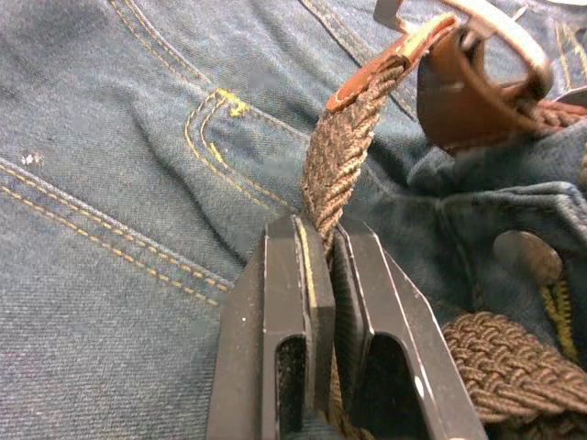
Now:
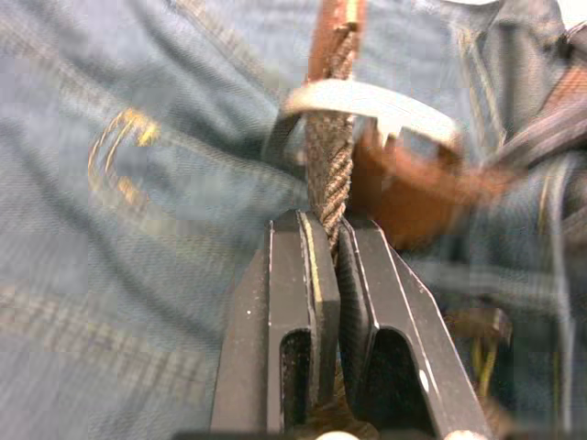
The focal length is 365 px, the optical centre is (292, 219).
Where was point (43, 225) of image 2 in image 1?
[144, 173]
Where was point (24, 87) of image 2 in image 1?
[141, 63]
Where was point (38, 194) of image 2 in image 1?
[142, 148]
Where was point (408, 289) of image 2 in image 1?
on the gripper
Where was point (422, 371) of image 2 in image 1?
on the gripper
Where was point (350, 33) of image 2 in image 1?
moved
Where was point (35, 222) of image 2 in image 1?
[138, 170]
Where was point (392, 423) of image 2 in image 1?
on the gripper
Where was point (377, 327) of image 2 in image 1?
on the gripper
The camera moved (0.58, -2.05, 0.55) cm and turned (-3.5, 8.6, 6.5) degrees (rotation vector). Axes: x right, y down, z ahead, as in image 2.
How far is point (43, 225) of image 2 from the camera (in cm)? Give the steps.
In image 1: (144, 173)
Lens distortion: small
With the camera's turn undone = (144, 173) rotated by (3.5, -8.6, -6.5) degrees = (68, 168)
Shift in y = 168 - 225 = -57 px
Pixels from centre = 168 - 219 = -51 px
Depth = (focal length * move down - pixels from centre * move ahead) / shift = (365 * (-2.05) - (-51) * 0.55) / (-57) = (-748.25 - (-28.05)) / (-57) = -720.2 / (-57) = 12.6 cm
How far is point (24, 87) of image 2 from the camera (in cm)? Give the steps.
In image 1: (141, 63)
Lens distortion: small
With the camera's turn undone = (141, 63) rotated by (3.5, -8.6, -6.5) degrees = (46, 45)
Shift in y = 45 - 87 = -42 px
Pixels from centre = 45 - 219 = -174 px
Depth = (focal length * move down - pixels from centre * move ahead) / shift = (365 * (-2.05) - (-174) * 0.55) / (-42) = (-748.25 - (-95.7)) / (-42) = -652.55 / (-42) = 15.5 cm
